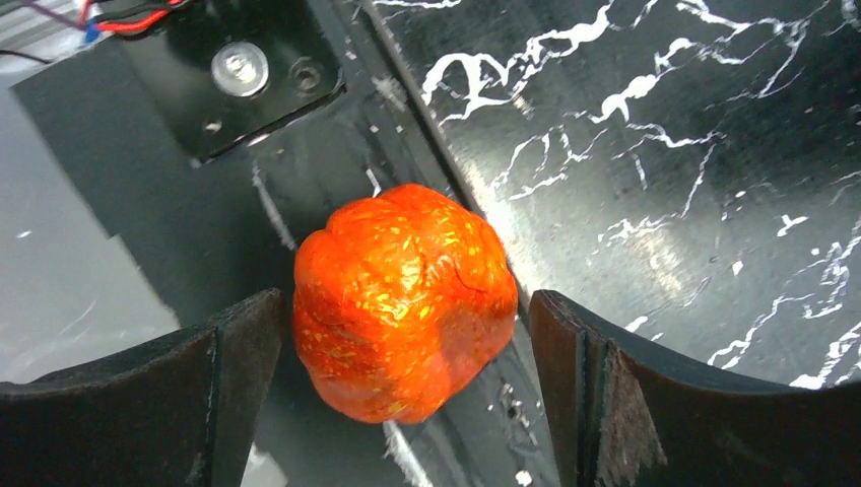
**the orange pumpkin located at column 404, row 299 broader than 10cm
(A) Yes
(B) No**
(B) No

